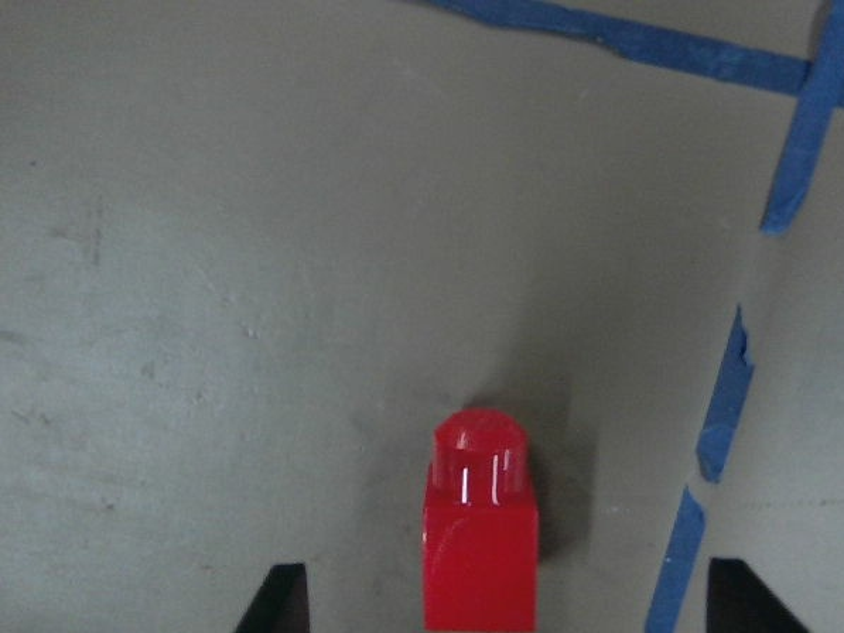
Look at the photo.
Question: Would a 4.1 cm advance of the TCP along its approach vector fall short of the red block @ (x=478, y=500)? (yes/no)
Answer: no

